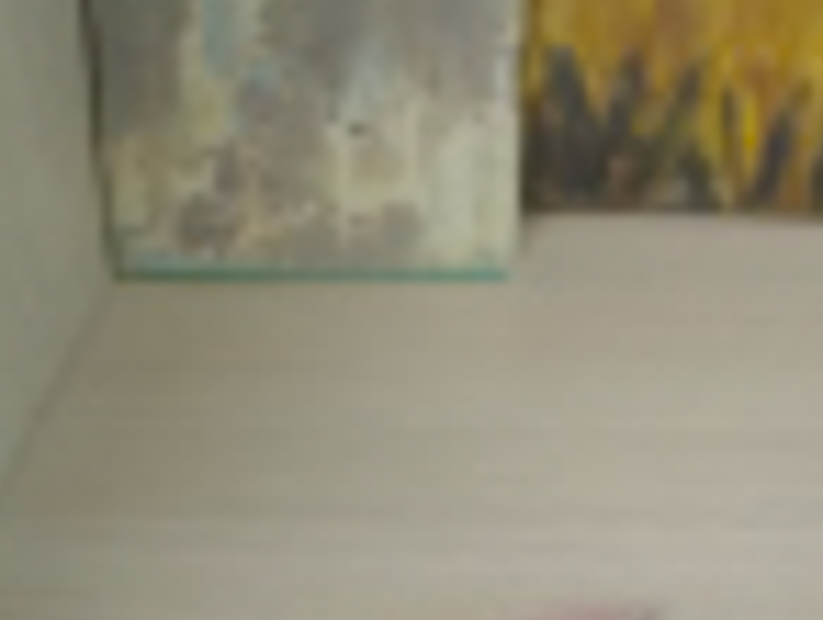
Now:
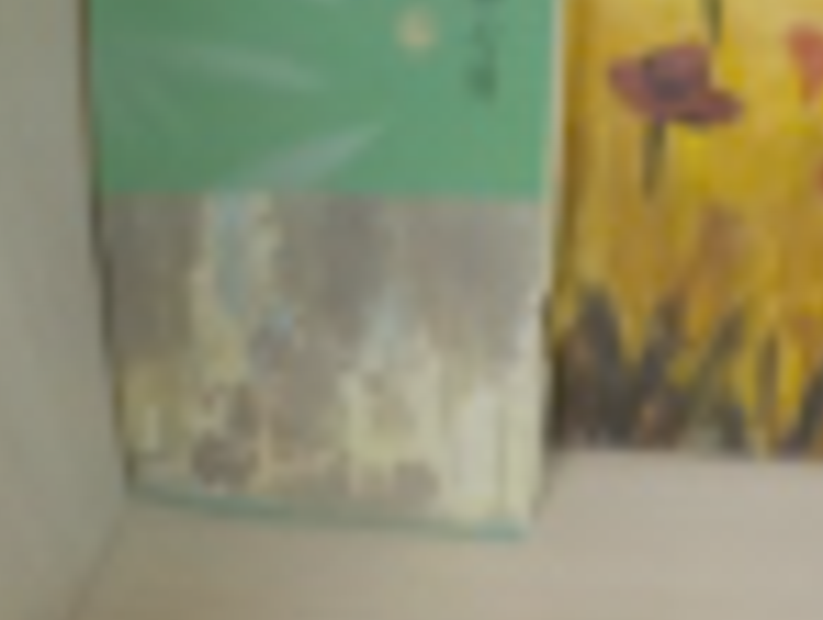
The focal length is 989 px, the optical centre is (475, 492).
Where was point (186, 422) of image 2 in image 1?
[172, 189]
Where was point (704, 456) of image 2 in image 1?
[673, 211]
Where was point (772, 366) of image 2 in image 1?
[732, 116]
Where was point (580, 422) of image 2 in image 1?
[552, 180]
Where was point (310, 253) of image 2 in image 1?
[294, 11]
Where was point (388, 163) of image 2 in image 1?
out of view
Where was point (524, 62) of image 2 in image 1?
out of view
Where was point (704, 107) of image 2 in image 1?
out of view
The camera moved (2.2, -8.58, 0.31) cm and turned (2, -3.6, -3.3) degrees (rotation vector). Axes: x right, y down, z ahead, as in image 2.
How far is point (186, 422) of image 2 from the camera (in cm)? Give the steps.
In image 1: (172, 189)
Lens distortion: too large to triangulate
Estimated depth ≈ 37.7 cm
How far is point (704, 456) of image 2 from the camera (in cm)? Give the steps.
In image 1: (673, 211)
Lens distortion: too large to triangulate
Estimated depth ≈ 40.4 cm
